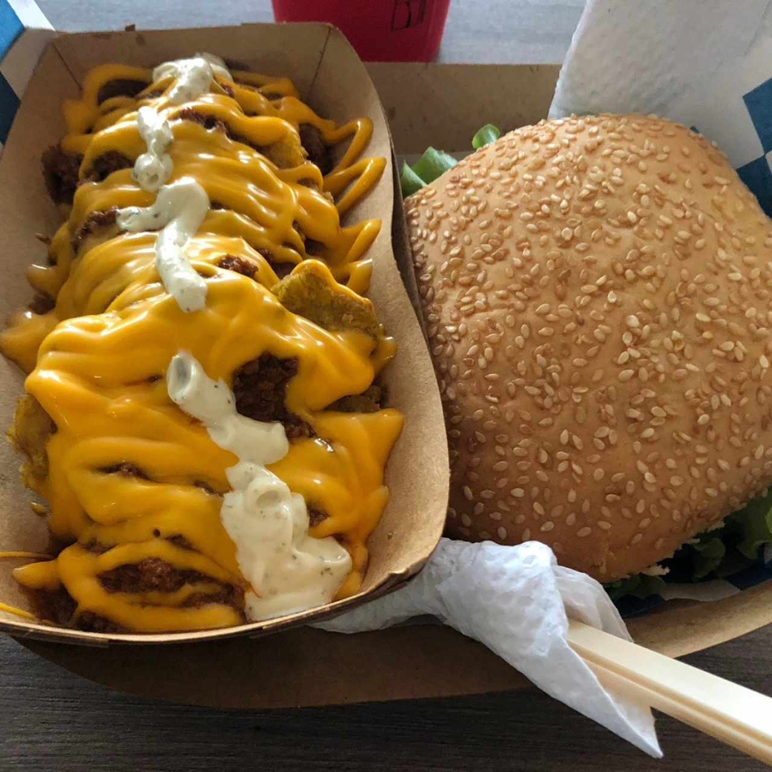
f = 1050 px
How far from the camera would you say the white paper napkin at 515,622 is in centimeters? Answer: 30.8 cm
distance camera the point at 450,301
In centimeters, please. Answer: 37.7 cm
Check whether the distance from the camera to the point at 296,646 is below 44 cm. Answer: yes
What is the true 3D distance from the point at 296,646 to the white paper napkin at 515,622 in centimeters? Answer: 7.1 cm
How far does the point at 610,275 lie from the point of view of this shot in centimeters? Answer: 35.4 cm
